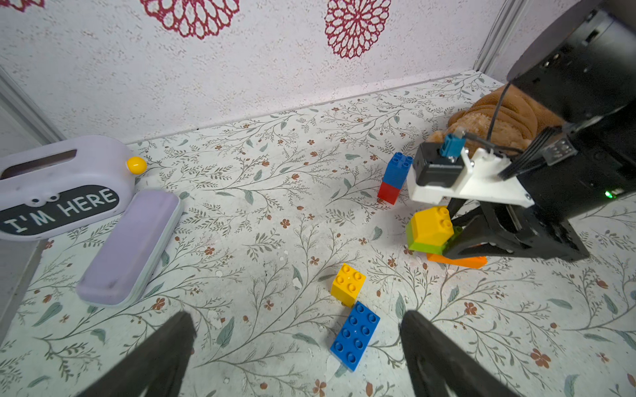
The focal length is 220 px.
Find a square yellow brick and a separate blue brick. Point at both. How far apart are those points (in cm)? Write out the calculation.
Square yellow brick: at (349, 279), depth ~ 27.5 cm
Separate blue brick: at (349, 345), depth ~ 25.1 cm
Offset in the image plane ~ 6.2 cm
Depth offset = 27.5 - 25.1 = 2.4 cm
Distance = sqrt(offset in the image plane**2 + depth offset**2) = sqrt(6.2**2 + 2.4**2) = 6.6 cm
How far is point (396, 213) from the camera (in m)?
0.38
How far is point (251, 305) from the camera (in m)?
0.30
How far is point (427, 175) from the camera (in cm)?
19.3
